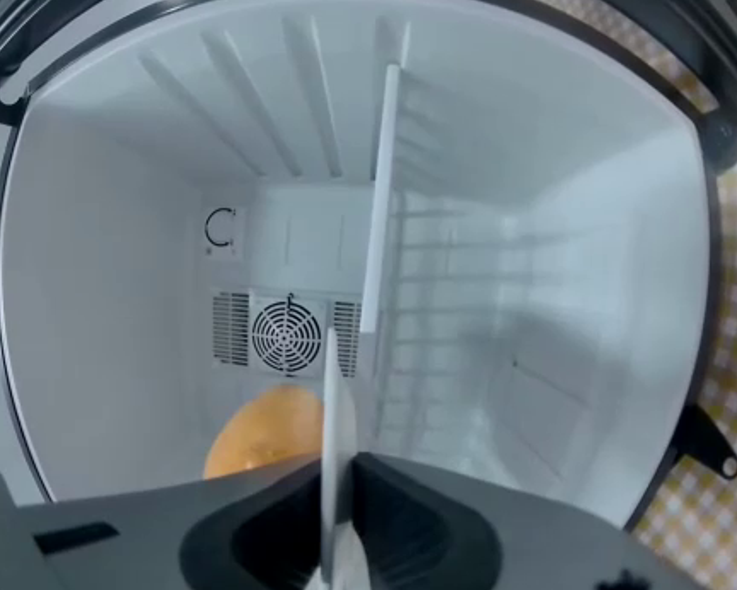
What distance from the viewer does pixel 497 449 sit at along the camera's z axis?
0.253 meters

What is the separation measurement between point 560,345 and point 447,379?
0.441 ft

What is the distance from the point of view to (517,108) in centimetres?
12.4

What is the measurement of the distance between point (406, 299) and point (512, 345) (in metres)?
0.131

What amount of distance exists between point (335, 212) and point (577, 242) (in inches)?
9.20

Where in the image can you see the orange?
[258, 435]

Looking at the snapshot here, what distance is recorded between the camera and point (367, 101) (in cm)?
13.9

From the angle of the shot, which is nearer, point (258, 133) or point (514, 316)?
point (258, 133)

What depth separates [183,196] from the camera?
0.243 metres

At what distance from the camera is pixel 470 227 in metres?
0.287

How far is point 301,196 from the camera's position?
0.905 ft

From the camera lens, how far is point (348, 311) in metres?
0.283

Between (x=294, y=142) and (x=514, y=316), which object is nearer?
(x=294, y=142)

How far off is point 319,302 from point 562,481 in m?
0.286

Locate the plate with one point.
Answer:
(338, 476)

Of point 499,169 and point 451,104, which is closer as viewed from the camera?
point 451,104

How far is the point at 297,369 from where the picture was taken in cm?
28.2

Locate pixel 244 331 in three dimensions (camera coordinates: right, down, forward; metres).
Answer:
(-0.145, 0.041, 0.279)

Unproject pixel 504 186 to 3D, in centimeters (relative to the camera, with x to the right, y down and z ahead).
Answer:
(13.1, -10.7, 23.1)

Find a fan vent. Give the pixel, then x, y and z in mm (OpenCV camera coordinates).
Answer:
(285, 331), at (-93, 40, 277)
